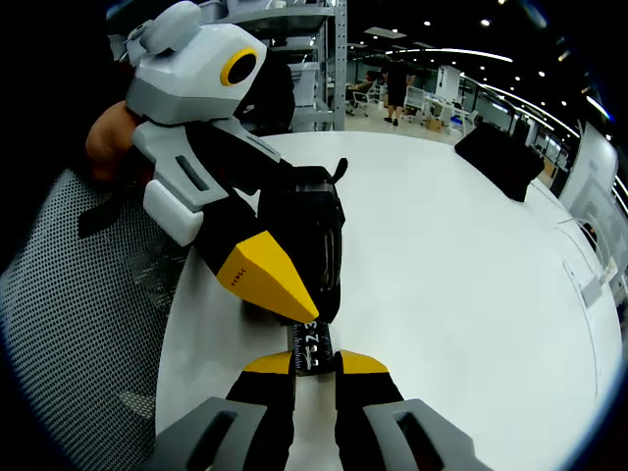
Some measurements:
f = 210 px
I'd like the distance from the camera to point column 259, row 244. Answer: 8.7 cm
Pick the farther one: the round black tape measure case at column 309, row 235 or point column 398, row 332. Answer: Point column 398, row 332
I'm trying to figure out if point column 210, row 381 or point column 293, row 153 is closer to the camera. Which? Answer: Point column 210, row 381
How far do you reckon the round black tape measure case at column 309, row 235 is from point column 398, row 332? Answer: 9.8 cm
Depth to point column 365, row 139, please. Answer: 39.5 cm
